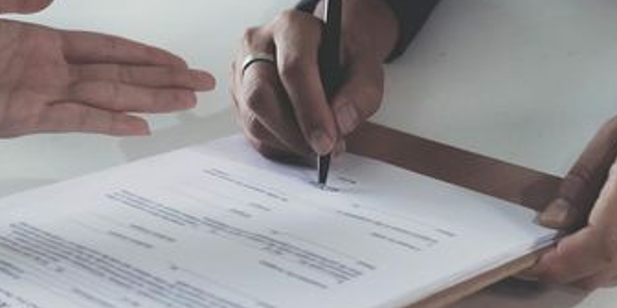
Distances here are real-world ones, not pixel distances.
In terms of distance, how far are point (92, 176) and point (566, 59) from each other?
50 centimetres

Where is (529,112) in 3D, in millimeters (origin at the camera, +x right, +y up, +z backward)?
(190, 36, -1114)

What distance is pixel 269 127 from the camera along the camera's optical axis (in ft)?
3.19

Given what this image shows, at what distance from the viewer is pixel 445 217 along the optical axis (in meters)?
0.86

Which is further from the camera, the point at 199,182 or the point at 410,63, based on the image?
the point at 410,63

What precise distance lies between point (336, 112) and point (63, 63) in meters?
0.26

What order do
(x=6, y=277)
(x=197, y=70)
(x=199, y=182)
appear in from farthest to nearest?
1. (x=197, y=70)
2. (x=199, y=182)
3. (x=6, y=277)

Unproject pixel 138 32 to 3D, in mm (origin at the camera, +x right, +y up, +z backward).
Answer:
(-179, 129, -1322)

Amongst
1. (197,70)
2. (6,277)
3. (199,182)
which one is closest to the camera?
(6,277)

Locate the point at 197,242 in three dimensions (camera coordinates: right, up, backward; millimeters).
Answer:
(-72, -58, -816)

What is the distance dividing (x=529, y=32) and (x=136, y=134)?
1.43ft

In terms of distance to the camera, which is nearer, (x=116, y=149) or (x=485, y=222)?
(x=485, y=222)

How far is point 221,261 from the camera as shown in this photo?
31.0 inches

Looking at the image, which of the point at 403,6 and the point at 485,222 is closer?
the point at 485,222

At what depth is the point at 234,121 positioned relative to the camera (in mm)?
1109

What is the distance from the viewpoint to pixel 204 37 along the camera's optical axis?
4.27 feet

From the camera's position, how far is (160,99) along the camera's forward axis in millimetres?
1093

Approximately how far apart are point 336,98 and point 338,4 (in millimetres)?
77

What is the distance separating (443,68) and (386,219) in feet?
1.25

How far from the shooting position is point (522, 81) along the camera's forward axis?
117cm

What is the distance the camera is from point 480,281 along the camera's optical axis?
0.78 m

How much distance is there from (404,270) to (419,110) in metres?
0.37

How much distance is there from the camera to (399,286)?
2.48ft
